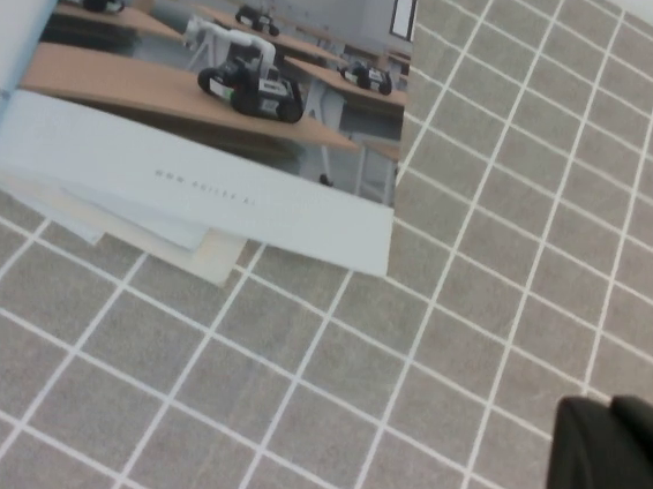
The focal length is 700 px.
What is the depth value of the point at column 586, row 268? Roughly is fine.
=> I'd estimate 43 cm.
Work out how far the point at column 167, row 187 is from the camera's viewpoint. Roughly is fine.
=> The camera is 37 cm from the point at column 167, row 187.
what depth is the point at column 223, row 198 at
Roughly is fine.
=> 37 cm, roughly.
Find the difference in distance from the camera, the point at column 613, row 350 versus the point at column 238, row 434. Roughly is fine.
=> That's about 8 cm.
depth from camera for the point at column 444, row 475
Roughly is fine.
=> Looks like 35 cm.
Depth estimate for the point at column 370, row 473, please. Roughly is fine.
=> About 34 cm.
What's the as-the-crow-flies distance from the point at column 444, row 475 to the point at column 223, row 198? Roughly is fine.
=> My estimate is 18 cm.
